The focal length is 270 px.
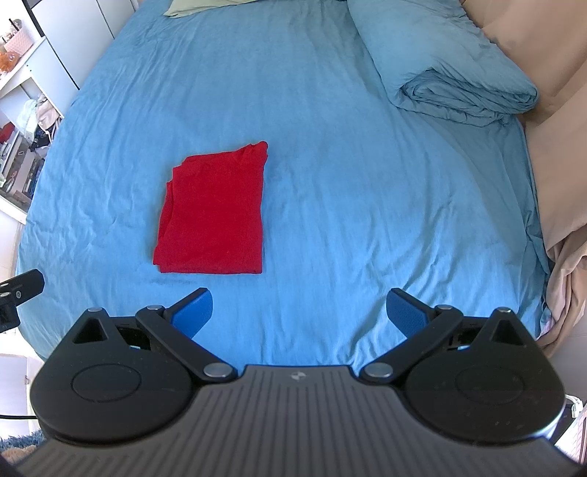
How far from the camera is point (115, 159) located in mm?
628

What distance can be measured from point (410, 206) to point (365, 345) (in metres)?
0.31

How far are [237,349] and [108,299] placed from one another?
1.065 feet

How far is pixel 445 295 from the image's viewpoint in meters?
0.49

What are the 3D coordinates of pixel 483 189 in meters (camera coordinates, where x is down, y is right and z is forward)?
(-0.116, 0.489, 0.597)

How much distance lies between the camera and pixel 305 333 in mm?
478

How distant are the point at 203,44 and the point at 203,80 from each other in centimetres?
26.2

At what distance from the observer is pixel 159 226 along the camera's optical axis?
0.55m

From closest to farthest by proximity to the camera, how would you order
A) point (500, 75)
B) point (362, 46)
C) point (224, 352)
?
point (224, 352), point (500, 75), point (362, 46)

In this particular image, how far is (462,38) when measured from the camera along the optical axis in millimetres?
572

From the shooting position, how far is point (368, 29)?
712 millimetres

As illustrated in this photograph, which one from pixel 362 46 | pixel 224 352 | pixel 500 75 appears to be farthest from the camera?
pixel 362 46

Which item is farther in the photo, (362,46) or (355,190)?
(362,46)

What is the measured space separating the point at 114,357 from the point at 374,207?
565 millimetres

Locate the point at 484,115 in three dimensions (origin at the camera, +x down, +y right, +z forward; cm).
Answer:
(-37.4, 59.0, 65.8)

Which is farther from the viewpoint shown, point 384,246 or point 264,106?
point 264,106

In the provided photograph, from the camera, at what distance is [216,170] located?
0.60m

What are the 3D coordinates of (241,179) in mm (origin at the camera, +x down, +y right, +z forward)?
(-118, -128, 586)

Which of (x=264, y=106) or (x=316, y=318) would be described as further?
(x=264, y=106)

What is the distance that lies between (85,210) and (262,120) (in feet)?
1.79

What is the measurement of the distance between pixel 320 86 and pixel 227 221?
0.49 metres

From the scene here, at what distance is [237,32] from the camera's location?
841mm

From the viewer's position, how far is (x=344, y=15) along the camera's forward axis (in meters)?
0.89
